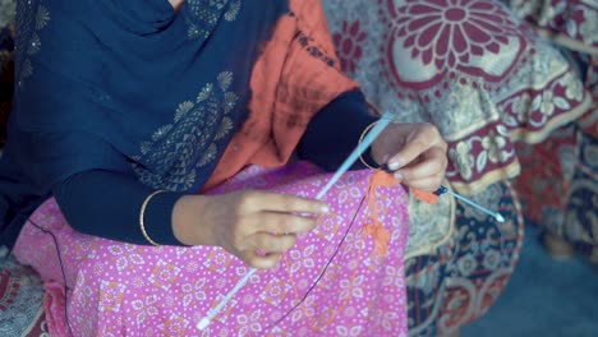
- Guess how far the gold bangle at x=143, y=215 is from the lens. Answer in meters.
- 1.261 m.
